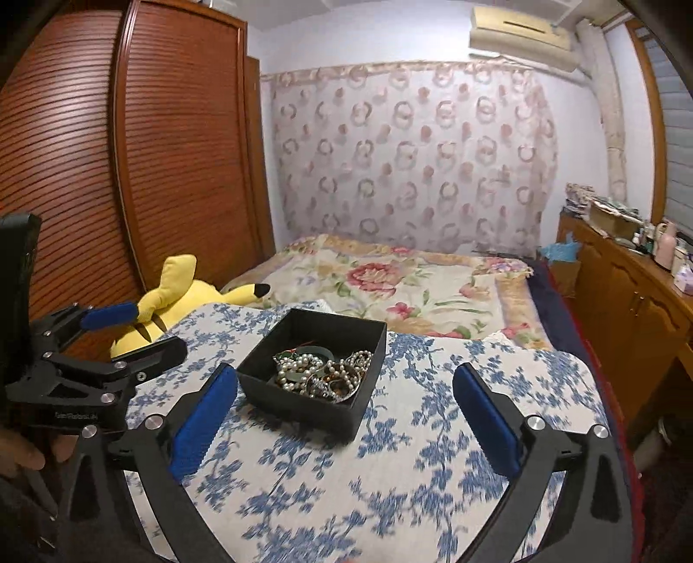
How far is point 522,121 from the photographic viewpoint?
133.6 centimetres

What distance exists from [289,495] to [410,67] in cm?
232.4

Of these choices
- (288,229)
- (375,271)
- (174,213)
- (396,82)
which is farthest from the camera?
(288,229)

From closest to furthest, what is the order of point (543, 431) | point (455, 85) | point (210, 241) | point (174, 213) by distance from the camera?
point (543, 431)
point (174, 213)
point (210, 241)
point (455, 85)

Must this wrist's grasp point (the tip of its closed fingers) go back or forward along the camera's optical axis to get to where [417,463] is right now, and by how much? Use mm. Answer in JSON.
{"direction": "forward", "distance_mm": 75}

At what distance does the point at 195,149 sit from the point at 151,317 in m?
0.731

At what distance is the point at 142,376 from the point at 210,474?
0.161 metres

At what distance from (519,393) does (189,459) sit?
0.325 meters

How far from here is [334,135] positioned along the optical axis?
187.7cm

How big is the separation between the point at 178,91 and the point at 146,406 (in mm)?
1111

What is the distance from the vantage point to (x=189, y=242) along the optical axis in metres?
0.953

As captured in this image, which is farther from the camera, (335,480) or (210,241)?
(210,241)

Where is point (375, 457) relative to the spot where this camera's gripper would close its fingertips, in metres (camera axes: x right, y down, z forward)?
(0.028, 0.118, 0.086)

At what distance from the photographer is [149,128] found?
623mm

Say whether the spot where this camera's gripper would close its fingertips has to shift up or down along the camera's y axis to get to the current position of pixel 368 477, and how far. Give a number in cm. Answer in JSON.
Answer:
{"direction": "down", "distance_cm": 12.9}

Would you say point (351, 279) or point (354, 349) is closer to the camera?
point (354, 349)

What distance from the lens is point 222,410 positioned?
0.309 feet

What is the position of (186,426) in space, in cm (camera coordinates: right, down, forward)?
(-5.1, 4.3, 6.7)

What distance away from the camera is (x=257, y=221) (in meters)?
1.378

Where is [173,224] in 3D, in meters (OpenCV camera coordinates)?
(-0.663, -0.261, 0.857)

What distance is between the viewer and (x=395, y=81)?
1.533 m

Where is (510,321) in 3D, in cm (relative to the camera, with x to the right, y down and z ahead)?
(59.0, 10.2, 81.5)

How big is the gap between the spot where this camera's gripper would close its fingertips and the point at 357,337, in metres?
0.198

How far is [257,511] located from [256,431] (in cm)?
9.2

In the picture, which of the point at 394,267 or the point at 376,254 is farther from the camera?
the point at 376,254

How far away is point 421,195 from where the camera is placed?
191.4 cm

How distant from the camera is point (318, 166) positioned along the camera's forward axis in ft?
6.681
